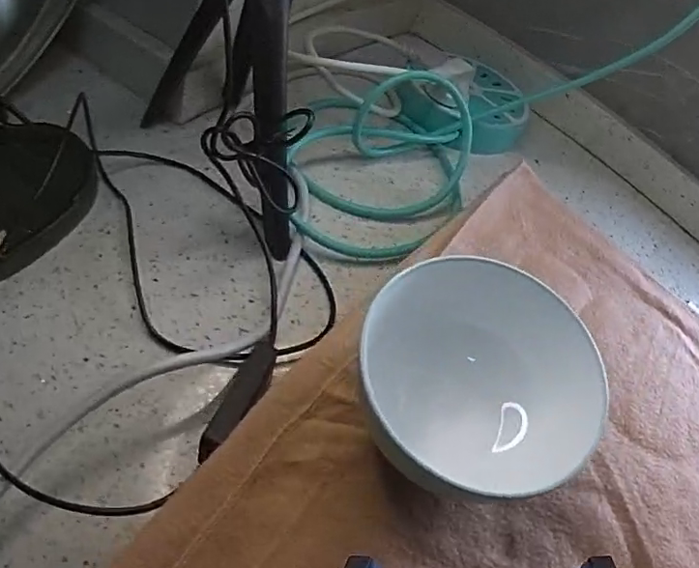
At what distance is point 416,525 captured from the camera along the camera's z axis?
240mm

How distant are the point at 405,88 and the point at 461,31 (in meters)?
0.14

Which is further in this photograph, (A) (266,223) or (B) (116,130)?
(B) (116,130)

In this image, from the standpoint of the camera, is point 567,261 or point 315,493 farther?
point 567,261

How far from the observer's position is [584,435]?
0.737 feet

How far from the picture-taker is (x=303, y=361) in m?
0.27

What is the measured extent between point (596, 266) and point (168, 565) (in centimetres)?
31.5

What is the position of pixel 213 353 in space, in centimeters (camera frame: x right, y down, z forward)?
(-7.1, 3.3, 30.2)

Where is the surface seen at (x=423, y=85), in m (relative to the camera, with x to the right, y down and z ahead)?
(0.052, -0.161, 0.458)

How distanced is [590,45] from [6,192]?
482 millimetres

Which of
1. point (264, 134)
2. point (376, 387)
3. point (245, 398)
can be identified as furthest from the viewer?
point (264, 134)

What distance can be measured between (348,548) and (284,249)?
0.597ft

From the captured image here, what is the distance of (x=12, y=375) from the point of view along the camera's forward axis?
0.27 meters

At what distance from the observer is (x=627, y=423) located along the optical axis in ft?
0.97

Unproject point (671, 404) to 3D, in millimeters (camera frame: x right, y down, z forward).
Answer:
(193, 68, 316)

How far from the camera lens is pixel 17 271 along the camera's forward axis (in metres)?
0.31

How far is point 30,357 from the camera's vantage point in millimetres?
282

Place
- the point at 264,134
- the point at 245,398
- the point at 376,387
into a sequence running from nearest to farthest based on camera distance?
the point at 376,387, the point at 245,398, the point at 264,134

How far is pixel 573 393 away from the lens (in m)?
0.24

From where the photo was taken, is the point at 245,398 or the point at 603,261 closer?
the point at 245,398

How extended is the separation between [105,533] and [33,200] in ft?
0.68

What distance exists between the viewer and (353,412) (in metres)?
0.27

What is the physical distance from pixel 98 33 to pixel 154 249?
218 mm
